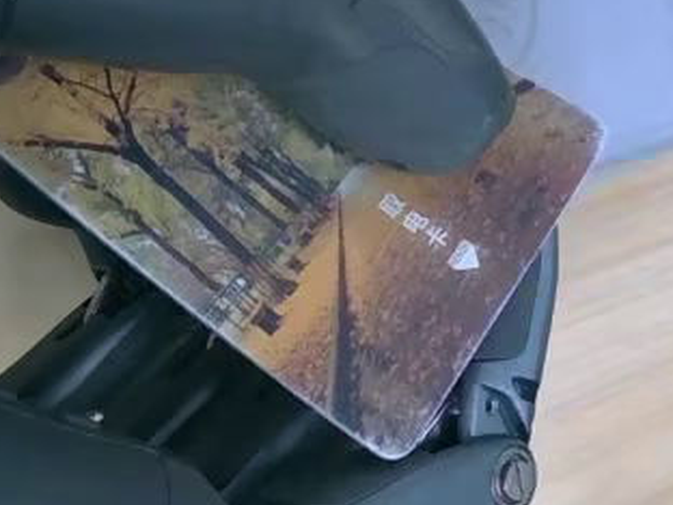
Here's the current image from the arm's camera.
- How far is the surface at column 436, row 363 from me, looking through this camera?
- It's roughly 122 millimetres from the lens.
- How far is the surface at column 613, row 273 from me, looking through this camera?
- It's roughly 235 millimetres from the lens.
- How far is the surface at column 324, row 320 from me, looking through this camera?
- It's roughly 120 millimetres from the lens.
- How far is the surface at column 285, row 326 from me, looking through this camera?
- It's roughly 119 millimetres from the lens.
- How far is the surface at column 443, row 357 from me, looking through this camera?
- It's roughly 123 millimetres from the lens.
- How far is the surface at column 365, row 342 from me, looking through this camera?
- It's roughly 121 millimetres from the lens.
